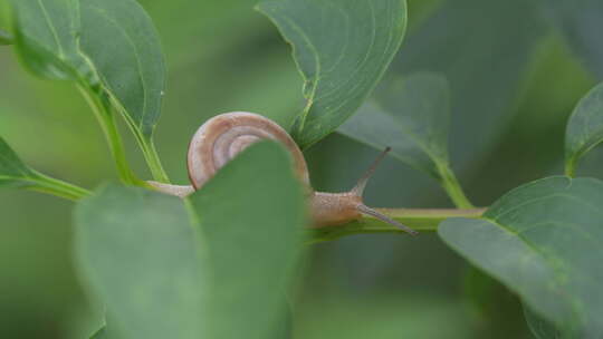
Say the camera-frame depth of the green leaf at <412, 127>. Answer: The green leaf at <412, 127> sits about 6.9 inches away.
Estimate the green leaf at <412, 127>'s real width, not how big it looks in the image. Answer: Probably around 0.5 inches.
